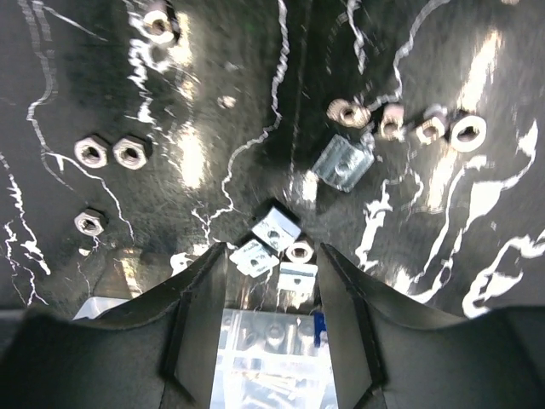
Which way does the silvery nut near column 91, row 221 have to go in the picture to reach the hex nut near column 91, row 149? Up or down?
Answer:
up
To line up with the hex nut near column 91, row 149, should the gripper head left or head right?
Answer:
left
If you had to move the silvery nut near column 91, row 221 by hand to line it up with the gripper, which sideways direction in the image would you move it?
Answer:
right
